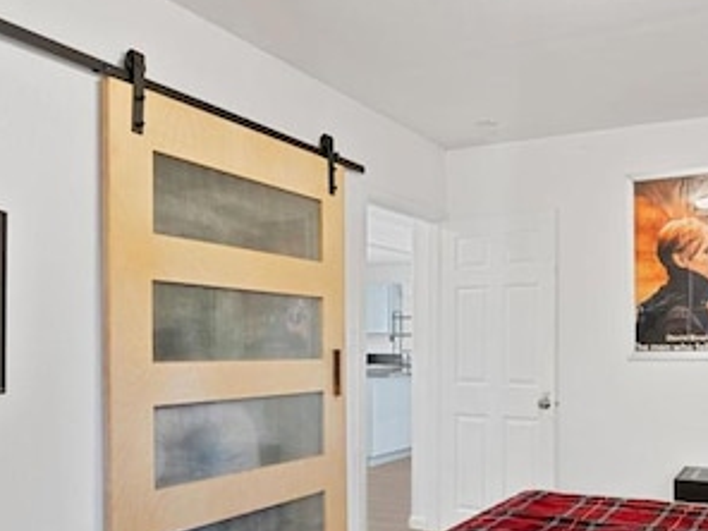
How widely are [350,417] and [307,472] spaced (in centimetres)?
42

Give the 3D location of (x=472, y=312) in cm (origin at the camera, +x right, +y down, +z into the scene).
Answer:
(80, 31, 468)

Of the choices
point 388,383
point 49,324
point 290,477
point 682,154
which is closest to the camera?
point 49,324

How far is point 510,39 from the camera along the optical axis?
313cm

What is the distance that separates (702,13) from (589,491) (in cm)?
272

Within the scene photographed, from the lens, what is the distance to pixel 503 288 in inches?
180

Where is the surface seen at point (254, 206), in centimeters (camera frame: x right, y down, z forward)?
(-41, -24, 335)

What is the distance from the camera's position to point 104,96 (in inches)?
111

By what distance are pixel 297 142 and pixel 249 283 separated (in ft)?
2.56

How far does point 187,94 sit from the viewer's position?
3128 millimetres

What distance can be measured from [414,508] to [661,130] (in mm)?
3011

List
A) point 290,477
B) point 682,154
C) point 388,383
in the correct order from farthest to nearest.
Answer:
point 388,383 → point 682,154 → point 290,477

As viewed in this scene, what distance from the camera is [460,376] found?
4.70 m

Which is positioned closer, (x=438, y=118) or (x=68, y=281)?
(x=68, y=281)

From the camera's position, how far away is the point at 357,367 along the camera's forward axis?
3.82 meters

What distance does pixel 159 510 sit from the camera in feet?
9.04

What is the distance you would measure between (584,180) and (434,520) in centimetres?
250

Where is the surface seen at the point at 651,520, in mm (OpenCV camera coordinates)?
(1011, 870, 2182)

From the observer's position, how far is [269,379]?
3276 mm

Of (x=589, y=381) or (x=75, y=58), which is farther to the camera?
(x=589, y=381)

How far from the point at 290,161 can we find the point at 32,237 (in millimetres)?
1275

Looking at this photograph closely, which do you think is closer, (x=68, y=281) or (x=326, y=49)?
(x=68, y=281)

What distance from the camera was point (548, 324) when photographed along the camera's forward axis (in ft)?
14.2
